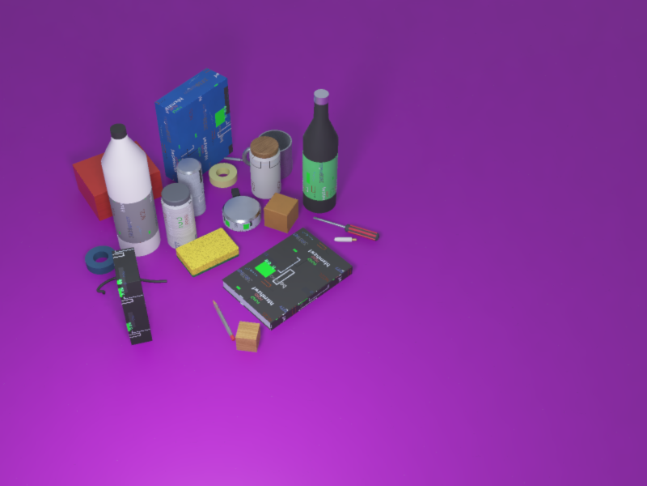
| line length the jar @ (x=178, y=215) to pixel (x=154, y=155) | 0.35m. |
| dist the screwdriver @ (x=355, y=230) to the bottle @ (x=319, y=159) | 0.18m. |
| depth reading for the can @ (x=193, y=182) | 1.86m. |
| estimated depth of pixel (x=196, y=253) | 1.82m. |
